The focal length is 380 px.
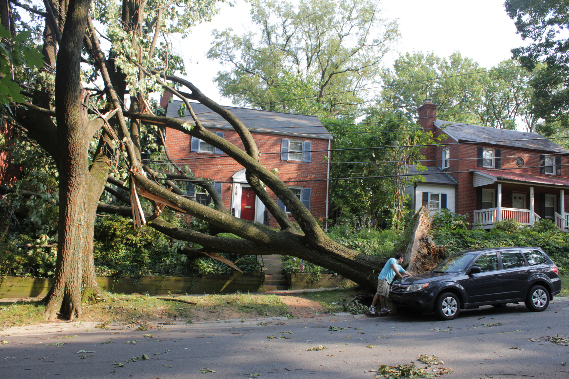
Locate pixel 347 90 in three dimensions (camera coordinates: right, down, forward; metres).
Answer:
(6.25, -9.88, 37.50)

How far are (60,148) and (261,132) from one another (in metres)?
14.5

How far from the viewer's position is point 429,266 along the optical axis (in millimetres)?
10914

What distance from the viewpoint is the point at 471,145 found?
2447 centimetres

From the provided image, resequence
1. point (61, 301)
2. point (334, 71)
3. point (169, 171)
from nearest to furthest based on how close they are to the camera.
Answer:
1. point (61, 301)
2. point (169, 171)
3. point (334, 71)

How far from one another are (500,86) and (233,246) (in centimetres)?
3954

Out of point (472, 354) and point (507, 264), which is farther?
point (507, 264)

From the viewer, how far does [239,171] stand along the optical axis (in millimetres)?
21234

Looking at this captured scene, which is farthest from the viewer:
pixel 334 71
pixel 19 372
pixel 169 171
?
pixel 334 71

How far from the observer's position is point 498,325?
7379 millimetres

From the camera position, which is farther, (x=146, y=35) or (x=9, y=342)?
(x=146, y=35)

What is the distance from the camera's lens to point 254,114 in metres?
24.6

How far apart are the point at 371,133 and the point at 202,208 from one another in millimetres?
13831

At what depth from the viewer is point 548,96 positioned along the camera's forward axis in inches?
867

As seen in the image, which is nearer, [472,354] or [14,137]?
[472,354]

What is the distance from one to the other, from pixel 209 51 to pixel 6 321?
35.8 metres

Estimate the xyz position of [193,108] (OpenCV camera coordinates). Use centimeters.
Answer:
(-566, -501, 2348)

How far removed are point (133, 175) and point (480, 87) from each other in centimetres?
3838

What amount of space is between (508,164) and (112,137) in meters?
24.7

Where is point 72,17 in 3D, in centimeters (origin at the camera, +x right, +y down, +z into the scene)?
(-465, -377, 829)

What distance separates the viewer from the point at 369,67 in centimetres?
3694

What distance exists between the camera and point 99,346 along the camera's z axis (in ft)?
19.9

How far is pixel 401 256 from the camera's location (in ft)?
30.9
